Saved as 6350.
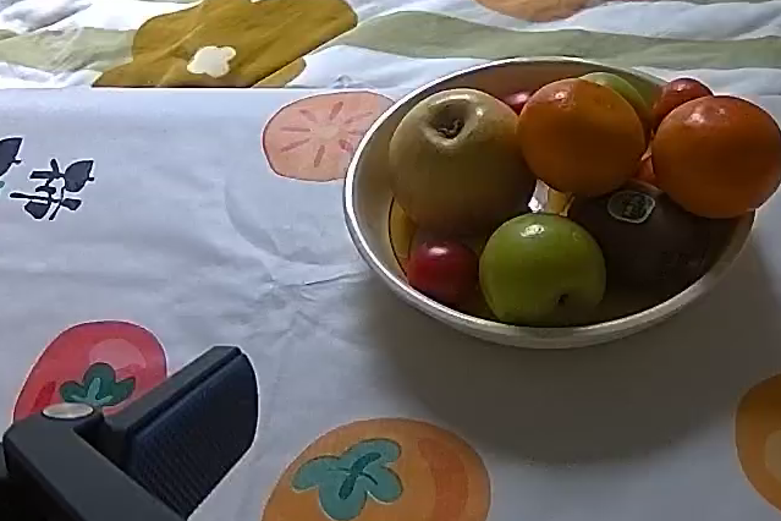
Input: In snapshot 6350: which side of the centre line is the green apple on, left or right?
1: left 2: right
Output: 2: right
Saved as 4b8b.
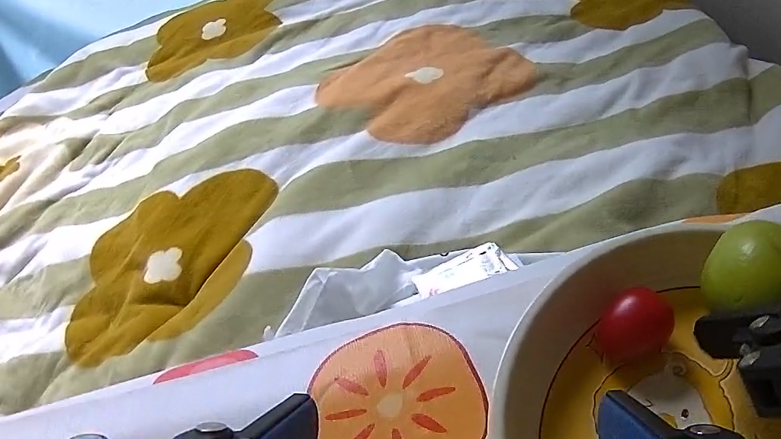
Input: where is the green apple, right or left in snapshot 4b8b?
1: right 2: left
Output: 1: right
